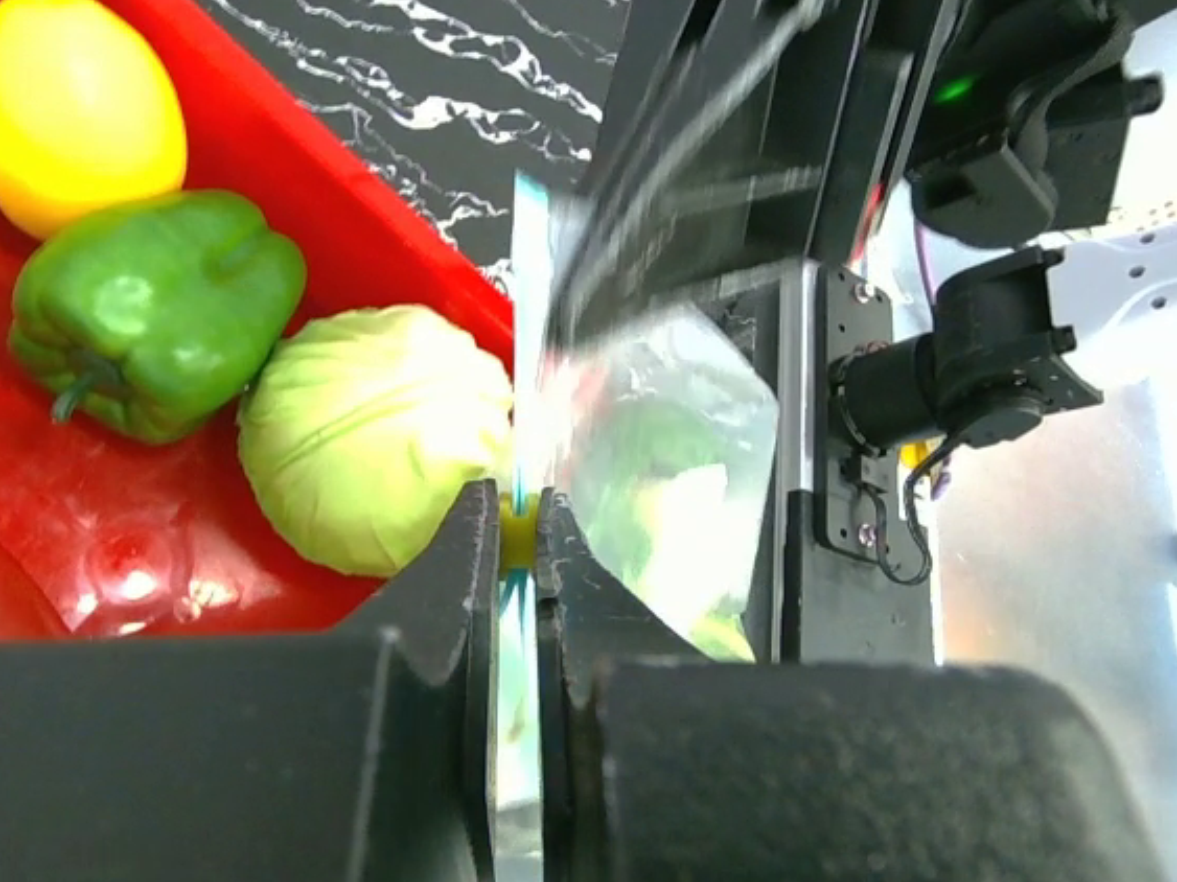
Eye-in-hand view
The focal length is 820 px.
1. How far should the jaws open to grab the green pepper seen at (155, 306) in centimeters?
Approximately 9.2 centimetres.
